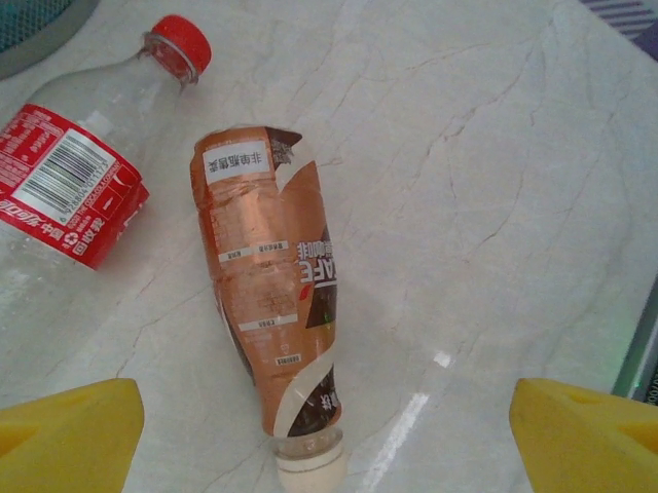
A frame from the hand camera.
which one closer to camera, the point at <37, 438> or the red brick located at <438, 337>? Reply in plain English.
I don't see the red brick anywhere in the frame.

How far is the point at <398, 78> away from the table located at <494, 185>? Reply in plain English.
About 97 mm.

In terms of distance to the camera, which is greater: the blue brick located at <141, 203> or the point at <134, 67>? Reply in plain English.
I don't see any blue brick in this image.

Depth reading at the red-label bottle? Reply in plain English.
153 mm, roughly.

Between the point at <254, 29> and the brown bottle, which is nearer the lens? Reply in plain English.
Should be the brown bottle.

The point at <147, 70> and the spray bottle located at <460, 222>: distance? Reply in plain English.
No spray bottle in view, so I can't say.

